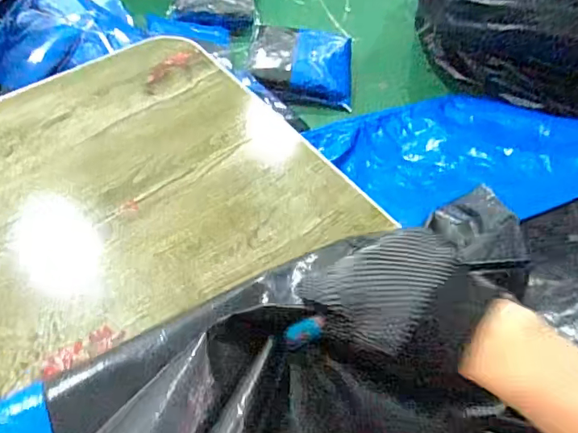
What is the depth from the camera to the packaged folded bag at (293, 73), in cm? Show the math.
Opposite edges: (248, 68), (351, 68)
Real size parallel to the image plane ≈ 27.6 cm
Apparent size = 351 - 248 = 103 px
Focal length ≈ 490 px
Distance = focal length * real size / apparent size = 490 * 27.6 / 103 = 131.3 cm
